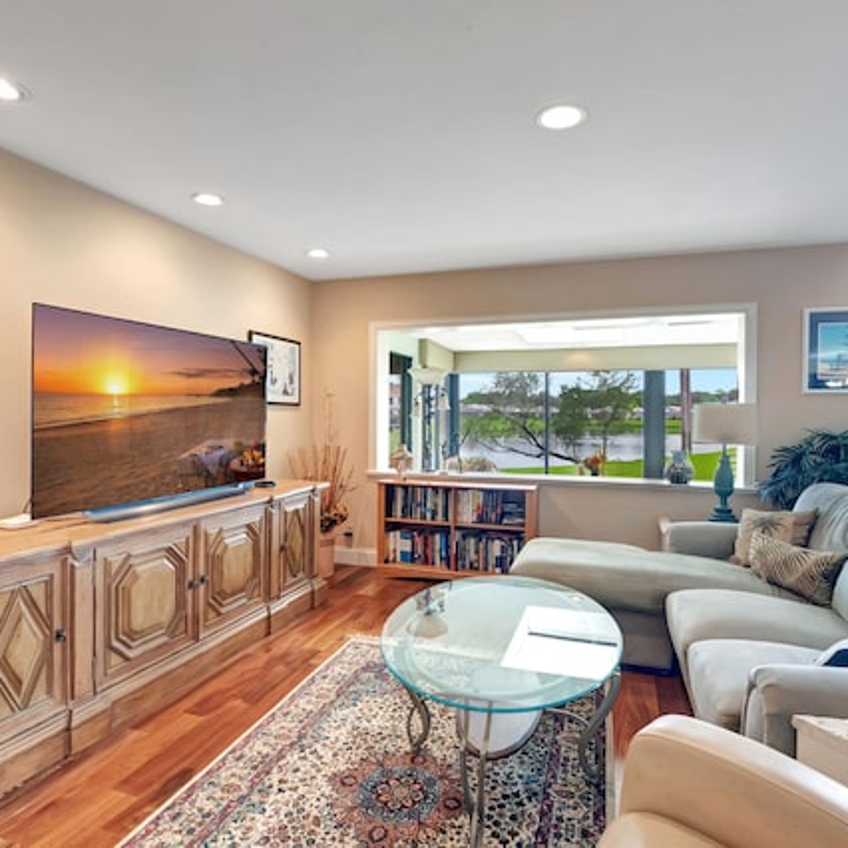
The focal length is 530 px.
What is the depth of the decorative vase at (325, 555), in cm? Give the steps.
Edges: (326, 531), (325, 579)
Real size ≈ 35.8 cm
Size in the image = sqrt((326 - 325)^2 + (579 - 531)^2) = 48 px
Distance = focal length * real size / size in the image = 530 * 35.8 / 48 = 395.3 cm
